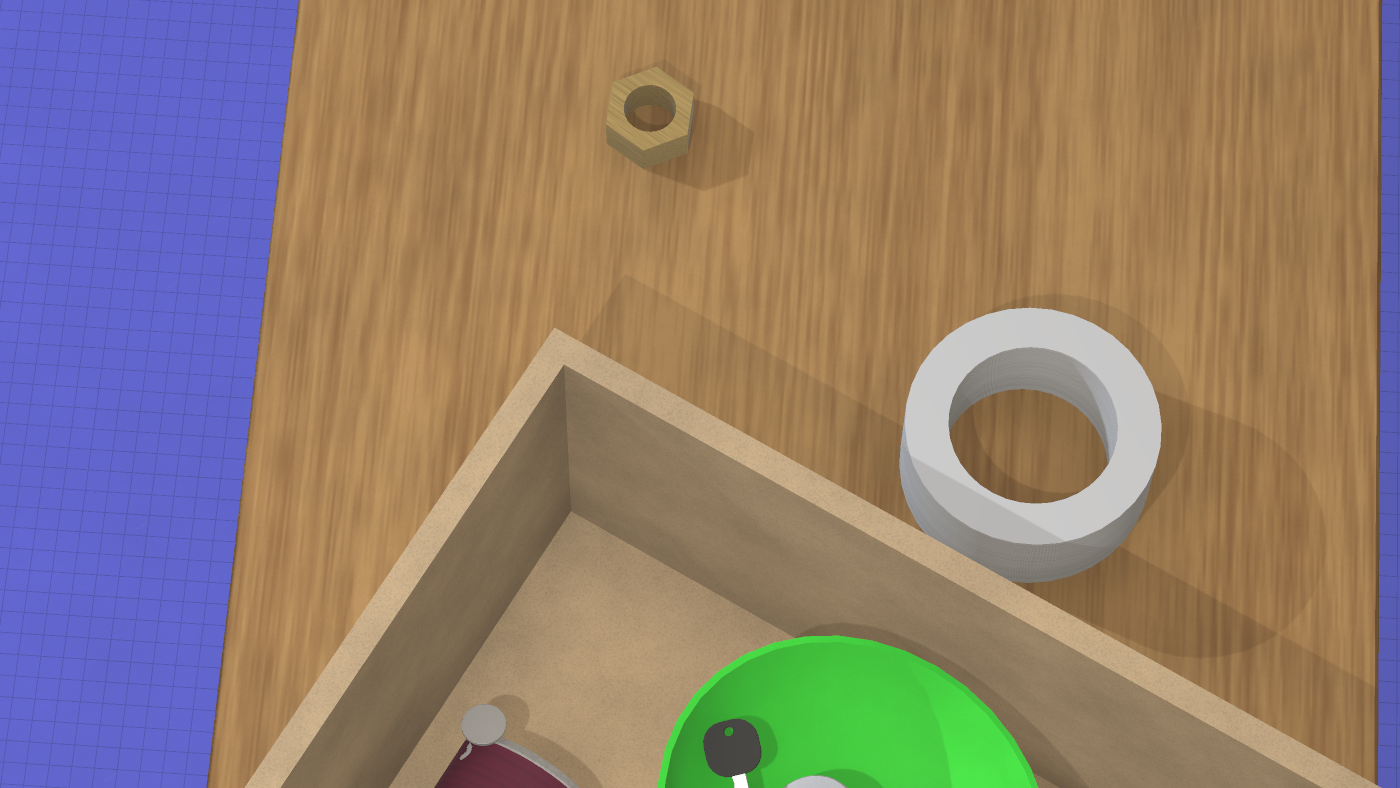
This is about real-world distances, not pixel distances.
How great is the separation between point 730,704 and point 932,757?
0.309ft

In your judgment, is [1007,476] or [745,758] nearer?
[745,758]

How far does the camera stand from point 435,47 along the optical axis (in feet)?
6.77

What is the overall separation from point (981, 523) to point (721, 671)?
17.8 cm

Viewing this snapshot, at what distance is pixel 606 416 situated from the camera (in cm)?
183.8

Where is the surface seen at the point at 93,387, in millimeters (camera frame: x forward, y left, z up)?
(2894, 406, 4)

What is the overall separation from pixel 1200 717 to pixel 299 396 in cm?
47.2

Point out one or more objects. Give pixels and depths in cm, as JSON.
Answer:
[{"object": "coin", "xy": [483, 725], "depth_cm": 186.0}]

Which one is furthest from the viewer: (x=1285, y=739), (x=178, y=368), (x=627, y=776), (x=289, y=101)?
(x=178, y=368)

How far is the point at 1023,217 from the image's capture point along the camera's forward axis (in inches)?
79.94

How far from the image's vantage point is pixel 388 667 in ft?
5.91

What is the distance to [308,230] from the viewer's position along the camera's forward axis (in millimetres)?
2024

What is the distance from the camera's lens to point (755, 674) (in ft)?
5.94

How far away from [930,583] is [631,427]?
0.15 m

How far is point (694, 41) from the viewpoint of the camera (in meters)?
2.06

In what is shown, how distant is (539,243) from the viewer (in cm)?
202.3

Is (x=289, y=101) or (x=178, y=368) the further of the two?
(x=178, y=368)

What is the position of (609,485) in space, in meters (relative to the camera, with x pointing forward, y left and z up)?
(1.909, 0.040, -0.040)
